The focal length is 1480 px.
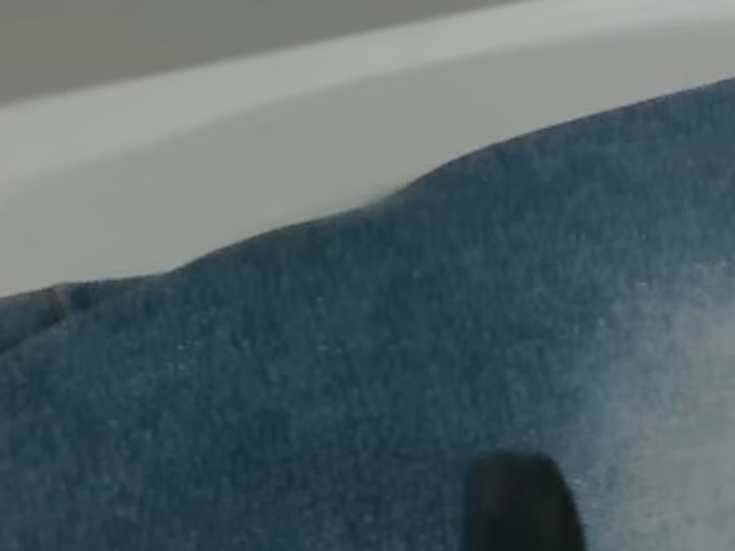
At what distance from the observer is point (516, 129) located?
1.013ft

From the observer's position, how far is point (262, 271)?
267mm

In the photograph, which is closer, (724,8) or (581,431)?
(581,431)

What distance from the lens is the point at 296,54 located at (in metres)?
0.302

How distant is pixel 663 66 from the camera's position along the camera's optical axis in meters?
0.321

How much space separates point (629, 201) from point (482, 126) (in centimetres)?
4.1

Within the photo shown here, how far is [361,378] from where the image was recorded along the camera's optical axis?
264 millimetres

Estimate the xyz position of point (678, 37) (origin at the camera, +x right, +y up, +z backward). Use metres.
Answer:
(0.067, 0.052, -0.324)

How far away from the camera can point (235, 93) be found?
296mm

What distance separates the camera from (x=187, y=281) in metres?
0.265

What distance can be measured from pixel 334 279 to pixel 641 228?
0.059 meters

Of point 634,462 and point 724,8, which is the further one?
point 724,8

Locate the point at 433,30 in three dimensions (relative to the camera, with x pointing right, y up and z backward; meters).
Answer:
(0.014, 0.052, -0.311)

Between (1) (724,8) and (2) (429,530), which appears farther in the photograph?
(1) (724,8)

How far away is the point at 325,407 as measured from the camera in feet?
0.859

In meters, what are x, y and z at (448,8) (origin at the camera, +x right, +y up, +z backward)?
(0.017, 0.057, -0.315)

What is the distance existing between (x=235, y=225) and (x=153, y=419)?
0.158 feet

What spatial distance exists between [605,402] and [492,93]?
0.246ft

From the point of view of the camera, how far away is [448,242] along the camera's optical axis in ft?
0.892

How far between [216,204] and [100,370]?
46mm

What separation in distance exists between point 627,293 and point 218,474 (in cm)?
8.2
